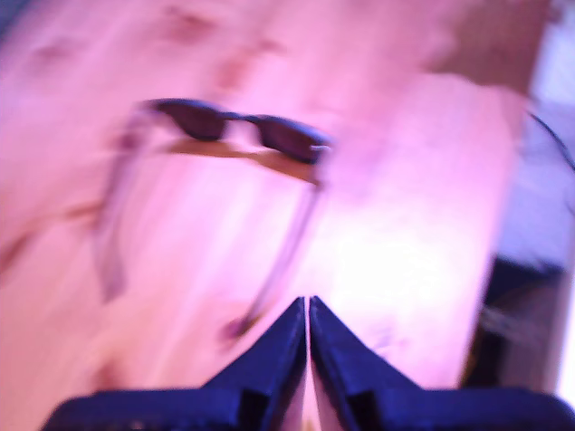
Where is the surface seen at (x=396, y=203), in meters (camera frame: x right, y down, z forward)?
(0.078, -0.009, 0.294)

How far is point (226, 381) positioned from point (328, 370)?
0.075 ft

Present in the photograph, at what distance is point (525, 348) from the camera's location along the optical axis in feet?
0.793

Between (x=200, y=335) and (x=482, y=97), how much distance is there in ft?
0.903

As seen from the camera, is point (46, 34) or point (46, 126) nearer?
point (46, 126)

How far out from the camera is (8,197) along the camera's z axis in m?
0.349

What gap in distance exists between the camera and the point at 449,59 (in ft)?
1.121

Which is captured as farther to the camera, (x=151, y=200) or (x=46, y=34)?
(x=46, y=34)

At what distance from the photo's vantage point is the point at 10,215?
341 millimetres

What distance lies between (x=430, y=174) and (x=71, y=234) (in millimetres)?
278

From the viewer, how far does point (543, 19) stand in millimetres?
344

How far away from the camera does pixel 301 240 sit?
29.2 cm

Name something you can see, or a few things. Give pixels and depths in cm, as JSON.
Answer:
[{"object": "table", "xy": [179, 253], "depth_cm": 30.2}, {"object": "blurred sunglasses", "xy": [283, 139], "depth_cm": 31.0}]

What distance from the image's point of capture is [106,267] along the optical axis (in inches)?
12.05

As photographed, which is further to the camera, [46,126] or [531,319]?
[46,126]

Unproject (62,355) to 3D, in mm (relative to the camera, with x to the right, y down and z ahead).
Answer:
(-154, 96, 282)

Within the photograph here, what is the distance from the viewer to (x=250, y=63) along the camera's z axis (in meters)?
0.374

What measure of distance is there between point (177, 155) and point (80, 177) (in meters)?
0.085
